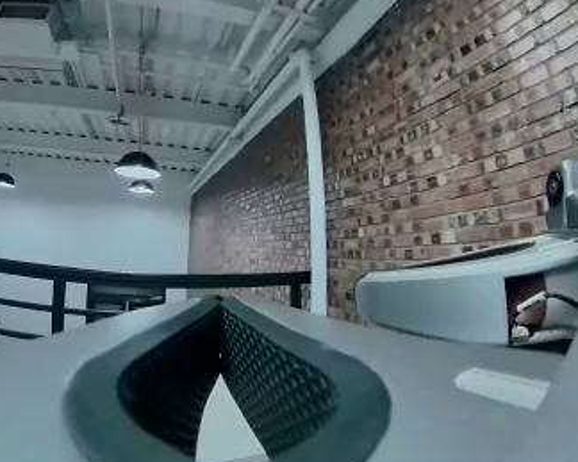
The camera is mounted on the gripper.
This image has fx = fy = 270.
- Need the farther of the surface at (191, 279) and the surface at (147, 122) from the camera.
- The surface at (147, 122)
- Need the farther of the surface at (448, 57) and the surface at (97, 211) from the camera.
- The surface at (97, 211)
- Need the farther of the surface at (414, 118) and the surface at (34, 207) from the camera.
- The surface at (34, 207)
